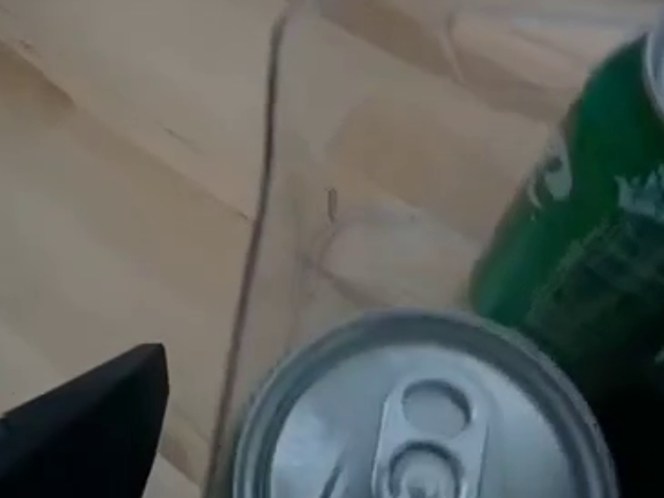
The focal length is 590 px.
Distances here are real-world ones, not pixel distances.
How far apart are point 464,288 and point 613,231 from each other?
11.1 cm

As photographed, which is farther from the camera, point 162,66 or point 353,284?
point 162,66

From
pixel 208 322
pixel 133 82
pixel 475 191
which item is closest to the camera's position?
pixel 208 322

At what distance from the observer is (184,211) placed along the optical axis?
0.259 m

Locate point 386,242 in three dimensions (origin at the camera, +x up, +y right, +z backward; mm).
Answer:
(3, 23, -253)

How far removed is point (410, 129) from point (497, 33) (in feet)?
0.253

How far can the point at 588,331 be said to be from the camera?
0.156 meters

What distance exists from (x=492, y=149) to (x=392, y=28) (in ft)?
0.285

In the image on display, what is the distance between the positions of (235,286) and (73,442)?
175mm

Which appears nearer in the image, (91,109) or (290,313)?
(290,313)

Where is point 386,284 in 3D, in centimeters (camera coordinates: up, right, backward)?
(-1.5, 2.2, -24.5)

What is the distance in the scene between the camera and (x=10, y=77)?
292 mm

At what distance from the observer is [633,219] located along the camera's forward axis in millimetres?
129

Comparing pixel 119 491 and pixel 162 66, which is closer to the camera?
pixel 119 491

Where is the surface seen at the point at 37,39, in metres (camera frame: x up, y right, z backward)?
(0.109, -0.153, -0.302)

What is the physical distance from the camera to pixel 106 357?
23.0 cm

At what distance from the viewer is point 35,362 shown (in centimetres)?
22.9

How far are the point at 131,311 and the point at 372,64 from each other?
166 millimetres

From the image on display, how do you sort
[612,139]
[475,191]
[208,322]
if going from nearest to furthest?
[612,139]
[208,322]
[475,191]

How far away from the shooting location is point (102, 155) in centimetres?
27.2

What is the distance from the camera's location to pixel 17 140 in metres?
0.275

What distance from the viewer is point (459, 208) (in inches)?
10.25

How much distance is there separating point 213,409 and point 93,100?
0.165 metres
